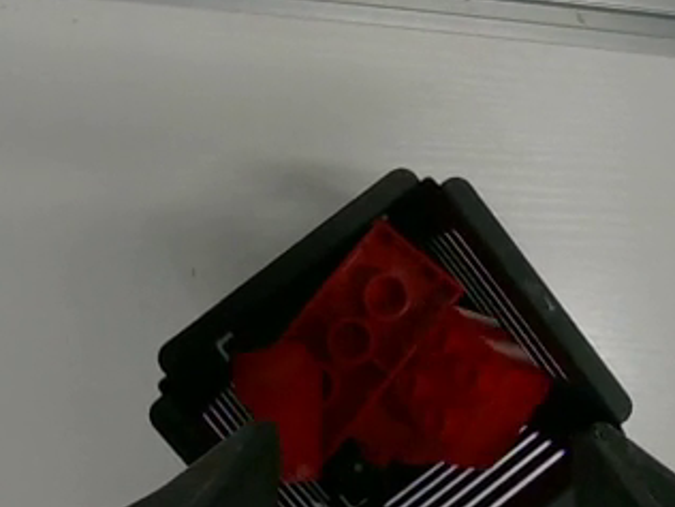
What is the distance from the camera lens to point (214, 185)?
0.291 m

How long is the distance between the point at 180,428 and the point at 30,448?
128 millimetres

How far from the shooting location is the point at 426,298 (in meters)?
0.232

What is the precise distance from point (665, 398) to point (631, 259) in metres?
0.052

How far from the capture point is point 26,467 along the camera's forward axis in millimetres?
287

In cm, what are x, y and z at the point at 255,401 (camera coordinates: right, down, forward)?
(-2.0, 3.7, 21.2)

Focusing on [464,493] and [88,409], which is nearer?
[464,493]

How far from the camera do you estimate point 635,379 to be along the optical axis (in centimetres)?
29.2

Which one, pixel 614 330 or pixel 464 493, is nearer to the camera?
pixel 464 493

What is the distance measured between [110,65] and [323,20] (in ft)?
0.237

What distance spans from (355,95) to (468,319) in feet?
0.337

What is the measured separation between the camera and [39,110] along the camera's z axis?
11.46 inches

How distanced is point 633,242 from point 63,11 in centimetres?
20.9

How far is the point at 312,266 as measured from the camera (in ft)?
0.611

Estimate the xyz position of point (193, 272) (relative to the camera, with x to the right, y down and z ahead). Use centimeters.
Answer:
(-4.8, 0.7, 29.0)

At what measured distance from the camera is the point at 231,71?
29.3cm

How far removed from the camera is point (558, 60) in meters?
0.296

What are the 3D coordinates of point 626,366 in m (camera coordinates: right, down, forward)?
(0.104, 0.041, 0.292)

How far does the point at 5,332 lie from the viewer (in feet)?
0.946

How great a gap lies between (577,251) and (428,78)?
0.080m
